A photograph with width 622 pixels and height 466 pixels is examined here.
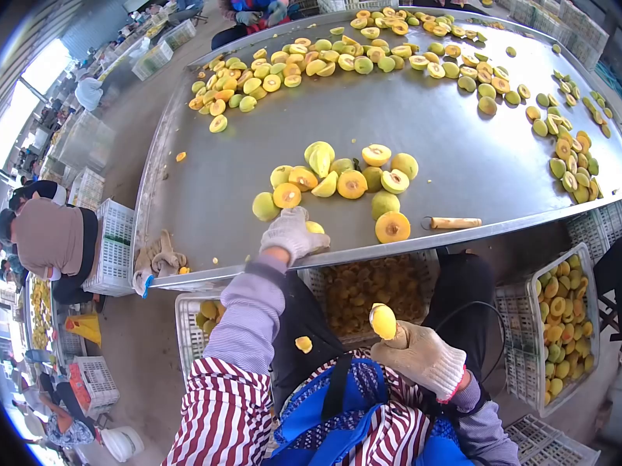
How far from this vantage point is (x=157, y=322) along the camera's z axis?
3.321 ft

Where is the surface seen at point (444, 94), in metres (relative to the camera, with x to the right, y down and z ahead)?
(0.381, -0.407, 0.531)

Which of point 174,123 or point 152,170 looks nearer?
point 152,170

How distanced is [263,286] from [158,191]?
2.018 feet

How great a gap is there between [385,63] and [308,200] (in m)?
0.514

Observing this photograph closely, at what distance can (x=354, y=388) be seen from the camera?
0.329m

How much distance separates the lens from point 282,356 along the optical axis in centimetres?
42.7

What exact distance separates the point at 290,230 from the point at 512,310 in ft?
2.636

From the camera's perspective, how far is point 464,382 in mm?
200

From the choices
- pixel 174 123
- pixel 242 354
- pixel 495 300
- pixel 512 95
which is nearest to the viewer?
pixel 242 354

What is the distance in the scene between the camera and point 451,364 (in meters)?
0.212

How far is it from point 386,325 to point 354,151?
419 mm

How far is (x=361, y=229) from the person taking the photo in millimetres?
515

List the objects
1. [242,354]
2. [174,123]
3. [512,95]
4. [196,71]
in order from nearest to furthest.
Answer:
[242,354] < [512,95] < [174,123] < [196,71]

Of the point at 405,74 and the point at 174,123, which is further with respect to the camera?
the point at 174,123

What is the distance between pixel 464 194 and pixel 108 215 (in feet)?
5.299

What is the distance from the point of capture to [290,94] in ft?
2.197

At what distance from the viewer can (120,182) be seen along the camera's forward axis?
1451mm

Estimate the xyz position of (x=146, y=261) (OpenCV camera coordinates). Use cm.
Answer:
(-49.5, 8.2, 58.6)

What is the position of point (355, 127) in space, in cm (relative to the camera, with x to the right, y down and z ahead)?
(11.1, -27.2, 56.5)

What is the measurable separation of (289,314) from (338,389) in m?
0.172

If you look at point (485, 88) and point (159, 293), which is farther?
point (159, 293)

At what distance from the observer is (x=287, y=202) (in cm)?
52.1
